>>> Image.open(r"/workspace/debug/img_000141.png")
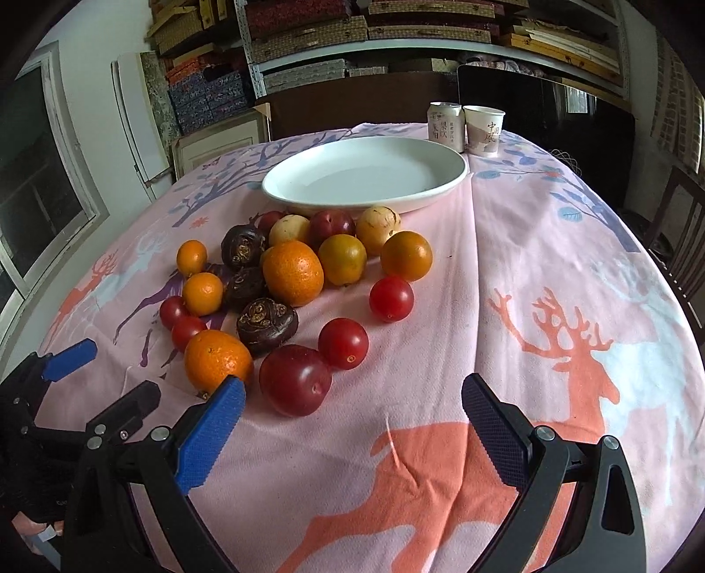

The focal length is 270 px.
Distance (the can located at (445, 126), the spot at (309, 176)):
23.5 cm
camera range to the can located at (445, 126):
35.6 cm
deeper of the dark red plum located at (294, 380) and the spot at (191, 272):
The spot at (191, 272)
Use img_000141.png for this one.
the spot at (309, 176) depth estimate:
35.9 cm
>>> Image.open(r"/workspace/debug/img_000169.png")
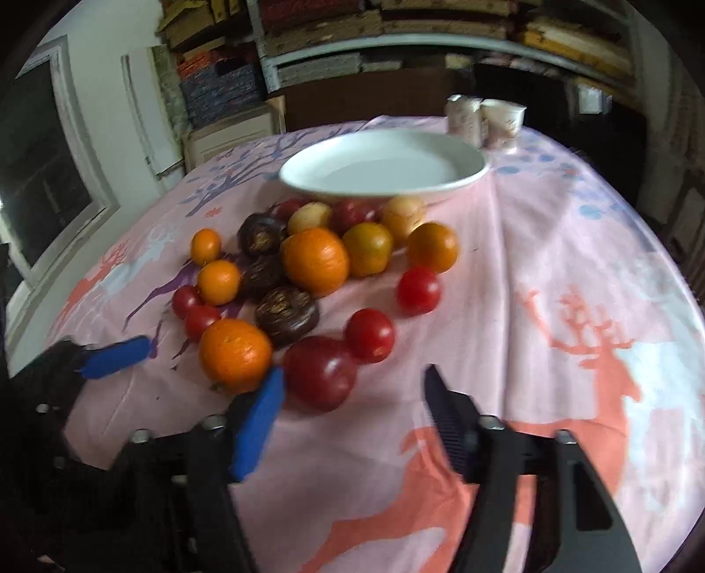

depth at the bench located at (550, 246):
18.7 cm
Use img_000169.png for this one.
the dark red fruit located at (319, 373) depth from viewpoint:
11.9 cm
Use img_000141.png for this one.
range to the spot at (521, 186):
28.1 cm
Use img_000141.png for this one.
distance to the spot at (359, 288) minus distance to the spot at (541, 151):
-16.9 cm
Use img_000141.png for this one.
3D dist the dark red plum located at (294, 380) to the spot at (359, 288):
9.6 cm
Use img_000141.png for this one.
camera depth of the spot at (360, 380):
15.1 cm
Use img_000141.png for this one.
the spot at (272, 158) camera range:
50.5 cm
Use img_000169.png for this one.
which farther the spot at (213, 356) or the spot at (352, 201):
The spot at (352, 201)
